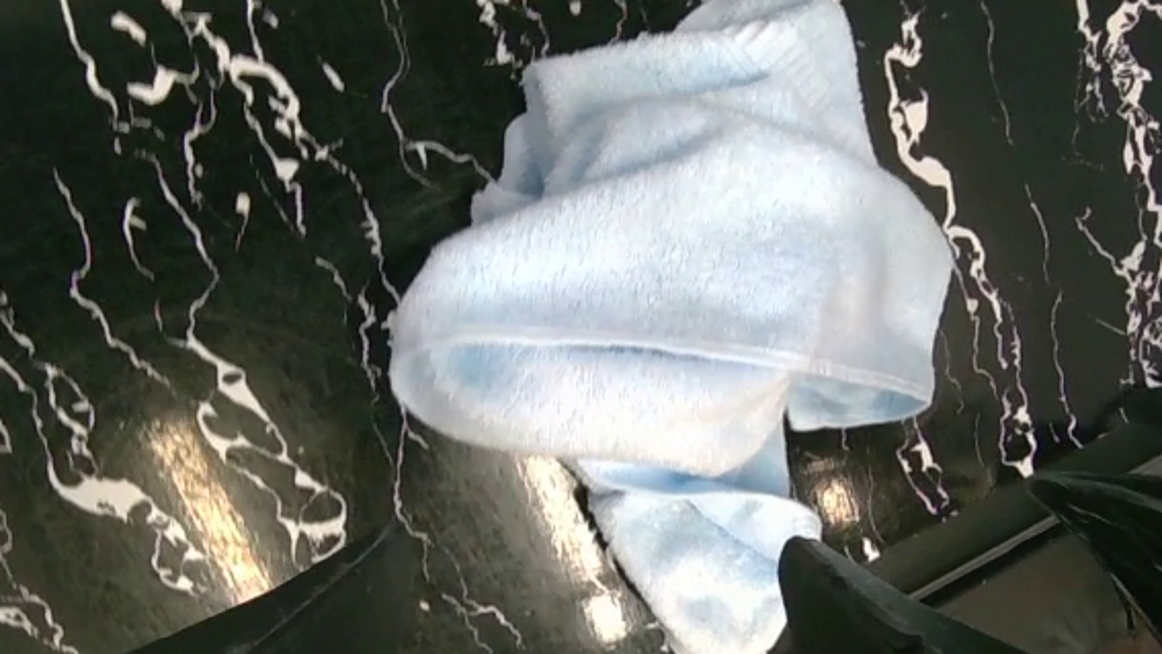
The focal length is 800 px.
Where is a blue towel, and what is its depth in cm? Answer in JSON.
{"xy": [691, 261], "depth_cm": 28.4}
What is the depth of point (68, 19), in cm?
27.5
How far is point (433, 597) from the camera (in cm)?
34.4
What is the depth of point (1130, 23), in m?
0.41
